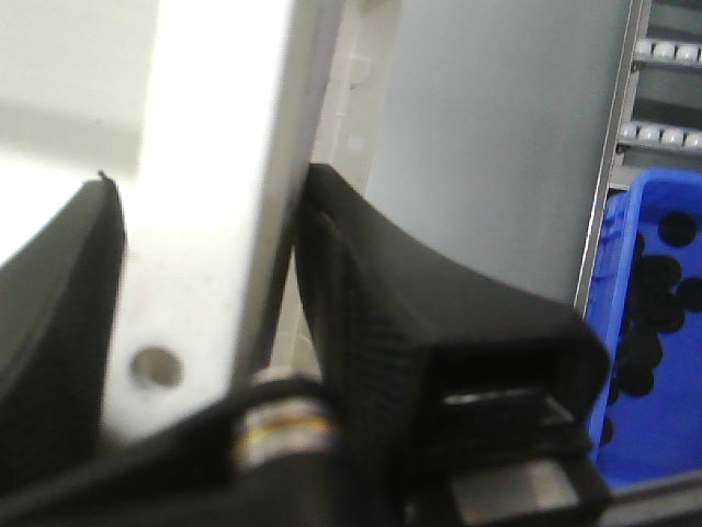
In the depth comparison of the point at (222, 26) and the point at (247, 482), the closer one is the point at (247, 482).
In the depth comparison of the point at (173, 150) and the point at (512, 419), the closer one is the point at (512, 419).
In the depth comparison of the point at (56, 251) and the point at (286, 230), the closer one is the point at (56, 251).
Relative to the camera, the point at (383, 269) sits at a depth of 7.8 cm.
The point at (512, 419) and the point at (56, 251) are 7.1 cm apart.
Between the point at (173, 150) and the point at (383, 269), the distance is 4.1 cm.
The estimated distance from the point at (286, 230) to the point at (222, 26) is 4.1 cm.
